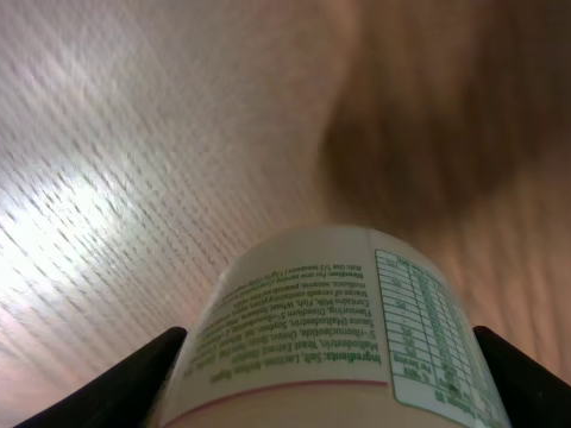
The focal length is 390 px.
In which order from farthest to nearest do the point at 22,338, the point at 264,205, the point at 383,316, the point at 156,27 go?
the point at 22,338 > the point at 264,205 > the point at 156,27 > the point at 383,316

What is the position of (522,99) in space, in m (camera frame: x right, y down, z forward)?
(0.089, -0.043, 0.137)

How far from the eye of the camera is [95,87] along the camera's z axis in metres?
0.14

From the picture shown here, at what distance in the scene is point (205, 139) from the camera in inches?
5.64

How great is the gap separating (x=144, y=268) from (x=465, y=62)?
0.15 m

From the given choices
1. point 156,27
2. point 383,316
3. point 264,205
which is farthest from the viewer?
point 264,205

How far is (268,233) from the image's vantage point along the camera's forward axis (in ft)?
0.52

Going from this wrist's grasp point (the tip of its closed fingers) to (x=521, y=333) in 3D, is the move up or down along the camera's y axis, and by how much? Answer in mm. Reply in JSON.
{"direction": "down", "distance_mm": 27}

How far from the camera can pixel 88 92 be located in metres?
0.14

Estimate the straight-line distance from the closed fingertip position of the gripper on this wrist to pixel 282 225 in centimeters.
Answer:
7.0

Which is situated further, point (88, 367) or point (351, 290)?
point (88, 367)

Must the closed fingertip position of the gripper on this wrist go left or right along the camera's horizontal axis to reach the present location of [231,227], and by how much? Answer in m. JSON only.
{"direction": "left", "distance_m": 0.029}

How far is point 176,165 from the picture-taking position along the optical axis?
0.15 meters

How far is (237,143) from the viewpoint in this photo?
0.472ft

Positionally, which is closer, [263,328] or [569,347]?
[263,328]

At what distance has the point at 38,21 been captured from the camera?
0.419 feet

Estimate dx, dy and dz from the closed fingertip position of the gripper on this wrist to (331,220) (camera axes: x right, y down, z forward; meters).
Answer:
(0.011, -0.031, 0.062)

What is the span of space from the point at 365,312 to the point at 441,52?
107 mm

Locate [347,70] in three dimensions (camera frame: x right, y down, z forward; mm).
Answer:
(22, -50, 133)

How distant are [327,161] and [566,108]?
9.4 cm

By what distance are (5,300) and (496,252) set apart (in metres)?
0.21

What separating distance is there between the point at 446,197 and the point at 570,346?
0.389 ft

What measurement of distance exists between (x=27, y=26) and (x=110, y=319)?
0.12 metres

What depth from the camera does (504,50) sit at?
0.13 m

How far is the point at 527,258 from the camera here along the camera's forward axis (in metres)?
0.17

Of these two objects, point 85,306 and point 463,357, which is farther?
point 85,306

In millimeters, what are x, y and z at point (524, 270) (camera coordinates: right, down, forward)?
(110, 26, 168)
